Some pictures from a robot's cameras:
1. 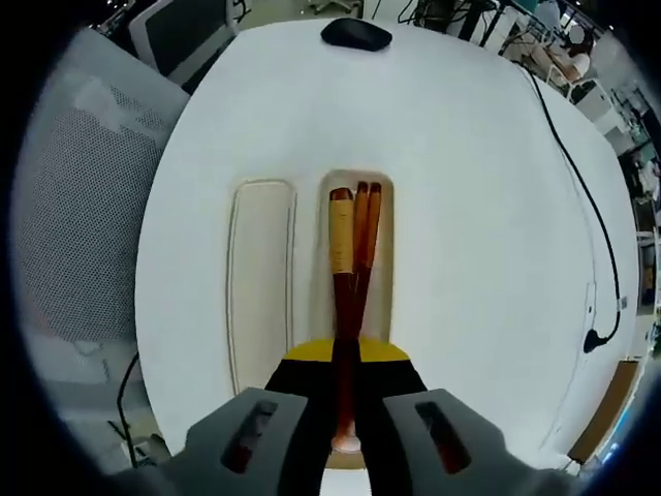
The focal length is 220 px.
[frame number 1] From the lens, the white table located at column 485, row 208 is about seventeen centimetres away.
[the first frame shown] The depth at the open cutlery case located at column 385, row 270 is fourteen centimetres.
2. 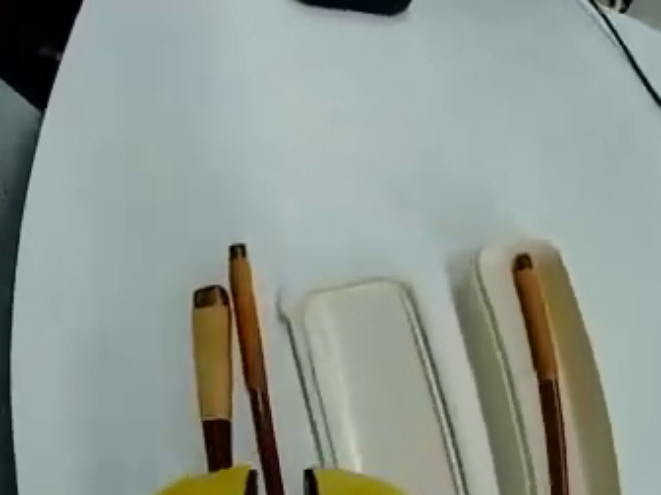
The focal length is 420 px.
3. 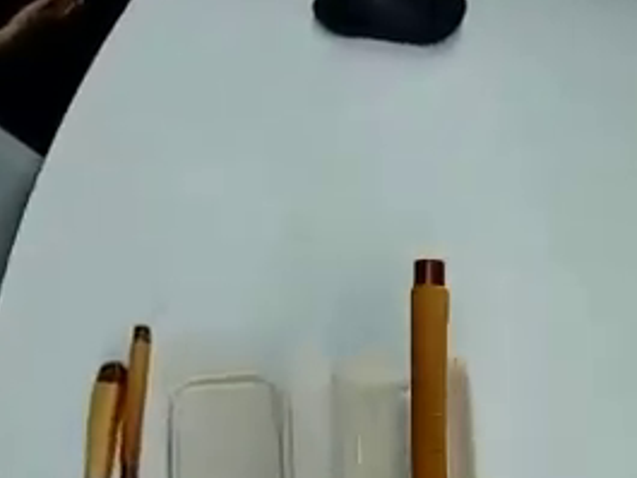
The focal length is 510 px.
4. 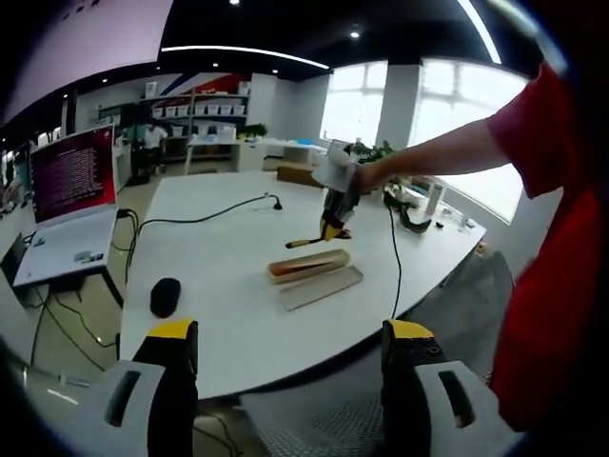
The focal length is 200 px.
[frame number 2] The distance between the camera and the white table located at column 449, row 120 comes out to twenty-four centimetres.
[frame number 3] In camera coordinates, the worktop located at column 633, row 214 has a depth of twenty-three centimetres.
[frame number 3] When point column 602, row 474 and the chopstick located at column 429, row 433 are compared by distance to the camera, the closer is the chopstick located at column 429, row 433.
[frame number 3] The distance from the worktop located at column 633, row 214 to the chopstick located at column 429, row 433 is nineteen centimetres.
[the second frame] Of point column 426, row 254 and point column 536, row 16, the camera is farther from point column 536, row 16.
